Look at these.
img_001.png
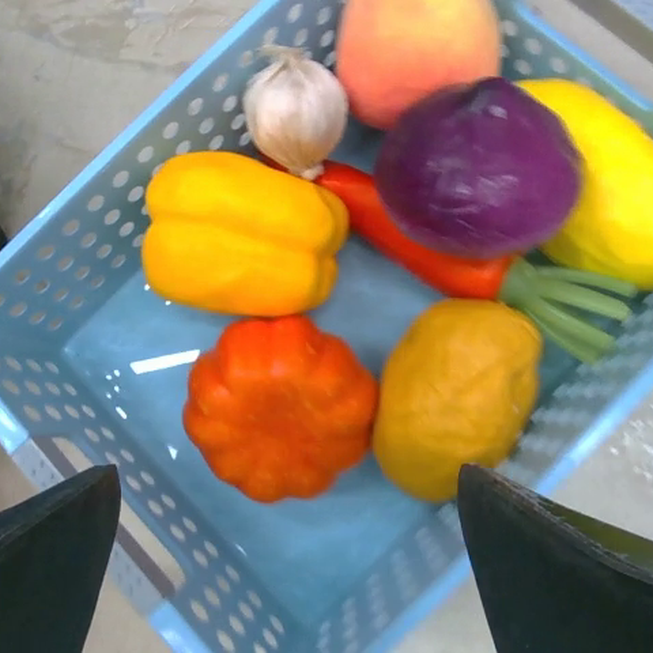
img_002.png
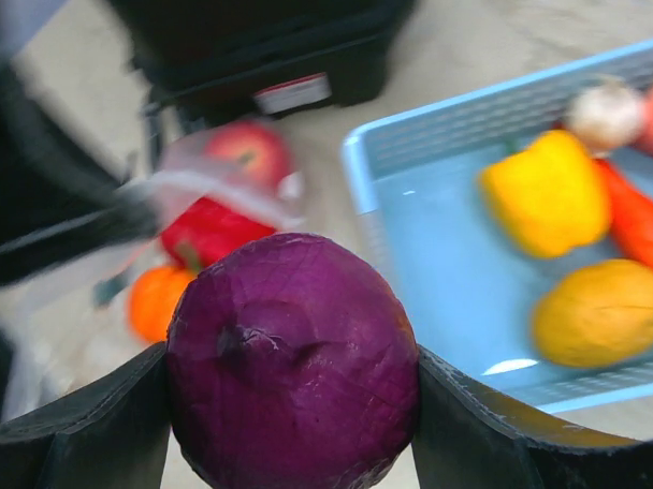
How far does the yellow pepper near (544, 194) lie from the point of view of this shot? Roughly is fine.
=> About 310 mm.
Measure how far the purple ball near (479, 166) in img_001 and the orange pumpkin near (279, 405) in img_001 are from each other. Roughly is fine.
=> Roughly 117 mm.
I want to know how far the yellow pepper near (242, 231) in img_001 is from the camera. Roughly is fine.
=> Close to 239 mm.
